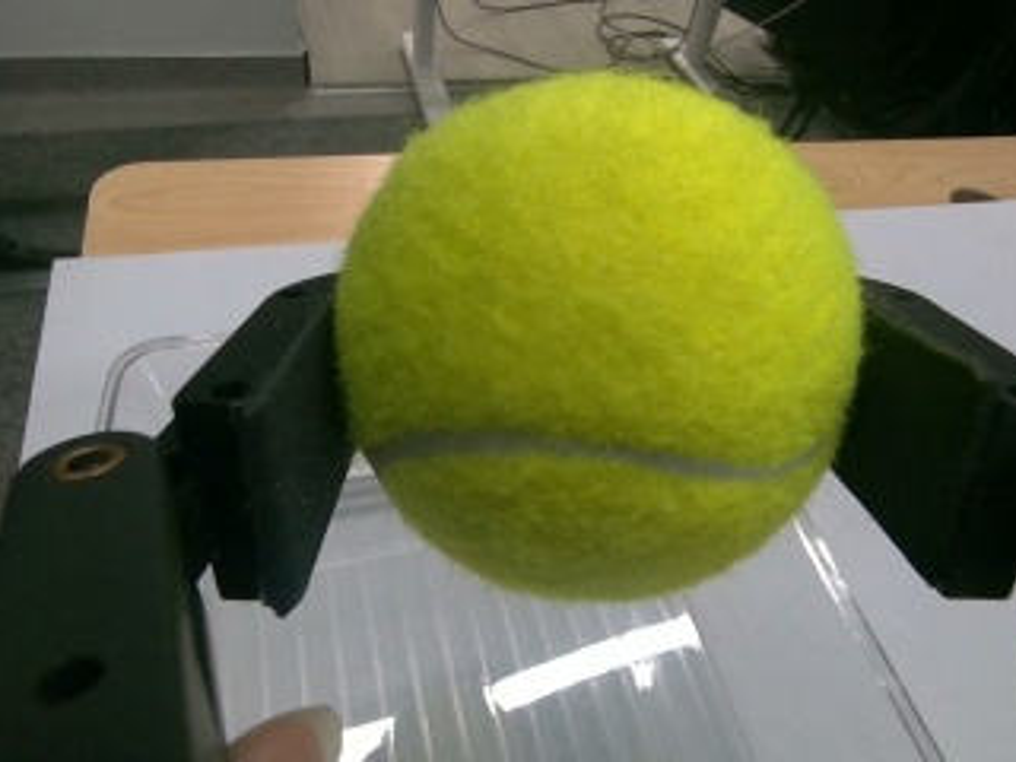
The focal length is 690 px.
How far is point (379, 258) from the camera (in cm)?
8.4
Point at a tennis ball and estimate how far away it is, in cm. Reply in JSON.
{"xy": [601, 287], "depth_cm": 7.3}
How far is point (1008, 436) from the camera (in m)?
0.076
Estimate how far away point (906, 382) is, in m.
0.090
